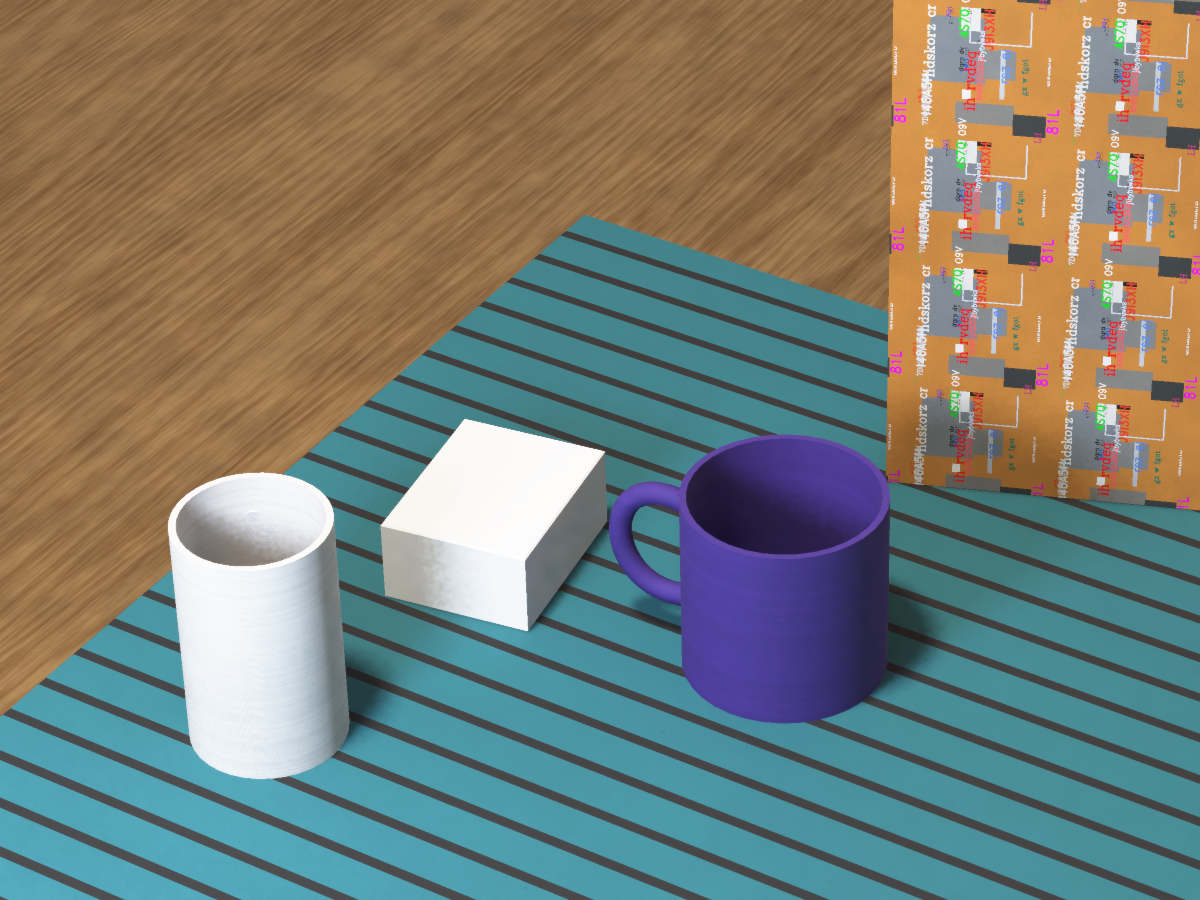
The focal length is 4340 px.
Range to the spot at <1020, 325>? Answer in a sentence.
Answer: From the viewpoint of this photo, the spot at <1020, 325> is 1.90 m away.
Work out how far the mug at <260, 624> is from the camera's viewpoint. Answer in a sentence.
Answer: The z-distance from the camera to the mug at <260, 624> is 1.76 m.
Looking at this photo, what's the depth of the spot at <589, 513>? Answer in a sentence.
Answer: The image puts the spot at <589, 513> at a depth of 1.92 m.
Let me know whether the box at <494, 524> is farther from the camera than 0.8 m. Write 1 for yes and 0 for no.
Answer: 1
Which one's further back, the spot at <246, 462> or the spot at <827, 746>? Answer in a sentence.
Answer: Of the spot at <246, 462> and the spot at <827, 746>, the more remote from the camera is the spot at <246, 462>.
Is the spot at <1170, 466> or the spot at <320, 261> the nearer one? Answer in a sentence.
Answer: In the comparison between the spot at <1170, 466> and the spot at <320, 261>, the closer to the camera is the spot at <1170, 466>.
What's the distance from my viewpoint to the spot at <159, 552>? Answer in a sentence.
Answer: In this image, the depth of the spot at <159, 552> is roughly 3.42 m.
